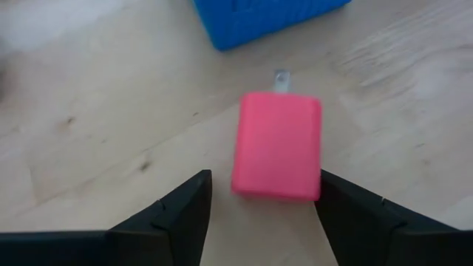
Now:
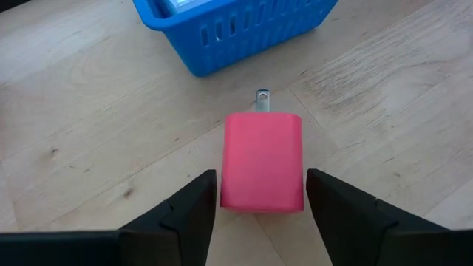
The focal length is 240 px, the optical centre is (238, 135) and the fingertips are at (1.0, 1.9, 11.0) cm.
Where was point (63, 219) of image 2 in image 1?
[79, 188]
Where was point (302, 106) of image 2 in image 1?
[328, 87]
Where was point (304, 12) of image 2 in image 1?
out of view
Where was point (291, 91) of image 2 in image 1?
[317, 70]
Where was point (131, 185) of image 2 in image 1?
[147, 158]
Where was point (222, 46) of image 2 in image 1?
[248, 17]
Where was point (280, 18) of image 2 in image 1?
out of view
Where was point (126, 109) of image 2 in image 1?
[145, 81]
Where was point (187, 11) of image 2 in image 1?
out of view
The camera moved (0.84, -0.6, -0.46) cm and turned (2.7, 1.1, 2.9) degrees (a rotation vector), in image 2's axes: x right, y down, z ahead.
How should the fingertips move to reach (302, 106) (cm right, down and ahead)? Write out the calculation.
In image 1: (328, 87)
Lens distortion: small
With the camera's turn undone = (328, 87) rotated by (-2.7, -1.1, -2.9) degrees = (320, 95)
Parallax in x = 320 - 302 = 18 px
Pixels from centre = 320 - 238 = 82 px
Depth = (focal length · move right - pixels from centre · move ahead) / parallax = (240 · 0.84 - 82 · (-0.46)) / 18 = (201.6 - (-37.72)) / 18 = 239.32 / 18 = 13.3 cm
Right of the camera = (x - centre x) · depth / focal length = (302 - 238) · 13.3 / 240 = 3.5 cm
Down from the camera = (y - centre y) · depth / focal length = (106 - 135) · 13.3 / 240 = -1.6 cm
Offset = (right, down, depth) - fingertips = (3.5, -1.6, 13.3) - (1.0, 1.9, 11.0) = (2.5, -3.5, 2.3) cm
If I closed now, would that point be between the fingertips? no
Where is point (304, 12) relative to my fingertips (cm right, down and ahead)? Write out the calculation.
In image 1: out of view, so can't triangulate
Depth ≈ 12.9 cm
Right of the camera = (x - centre x) · depth / focal length = (304 - 238) · 12.9 / 240 = 3.5 cm
Down from the camera = (y - centre y) · depth / focal length = (12 - 135) · 12.9 / 240 = -6.6 cm
Offset = (right, down, depth) - fingertips = (3.5, -6.6, 12.9) - (1.0, 1.9, 11.0) = (2.5, -8.5, 1.9) cm
If I closed now, would that point be between the fingertips? no
